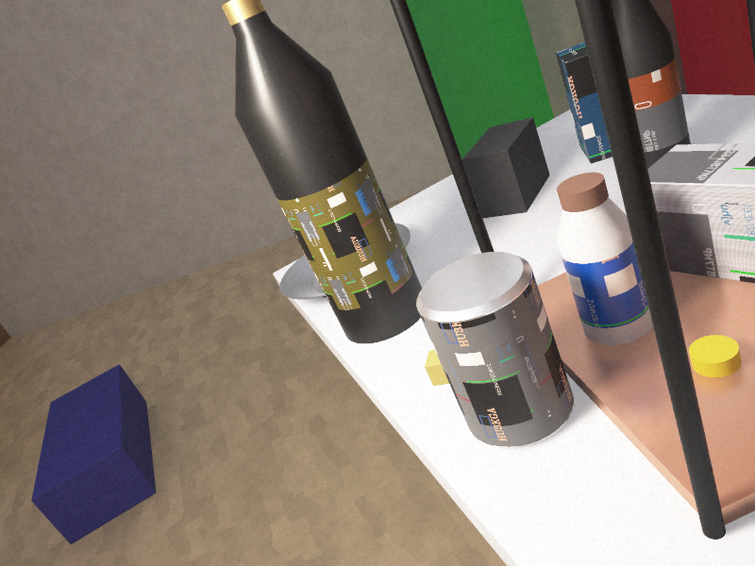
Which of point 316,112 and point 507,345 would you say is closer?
point 507,345

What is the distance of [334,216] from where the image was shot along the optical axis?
0.53m

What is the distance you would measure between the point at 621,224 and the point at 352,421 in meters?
1.59

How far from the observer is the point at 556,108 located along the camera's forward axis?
3.17 meters

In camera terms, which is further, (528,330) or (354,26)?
(354,26)

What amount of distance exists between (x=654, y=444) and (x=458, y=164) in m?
0.24

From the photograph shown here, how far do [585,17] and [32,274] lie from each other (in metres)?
4.27

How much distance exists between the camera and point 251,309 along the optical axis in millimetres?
2941

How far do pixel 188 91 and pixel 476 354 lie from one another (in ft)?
10.64

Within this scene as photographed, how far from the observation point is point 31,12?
3.13 m

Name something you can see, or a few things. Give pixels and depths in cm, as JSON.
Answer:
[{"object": "box", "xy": [507, 168], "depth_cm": 68.1}, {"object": "can", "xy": [497, 348], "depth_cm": 36.5}]

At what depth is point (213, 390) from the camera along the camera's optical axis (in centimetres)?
241.4

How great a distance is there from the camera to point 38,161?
3.50 metres

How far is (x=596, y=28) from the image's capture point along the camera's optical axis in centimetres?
20.0

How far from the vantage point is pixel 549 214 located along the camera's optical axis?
67.4 centimetres

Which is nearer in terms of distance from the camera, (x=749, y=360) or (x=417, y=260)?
(x=749, y=360)

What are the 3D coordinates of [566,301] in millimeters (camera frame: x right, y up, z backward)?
(151, -15, -502)

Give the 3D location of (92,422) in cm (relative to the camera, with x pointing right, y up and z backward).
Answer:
(-96.1, -46.8, -211.3)
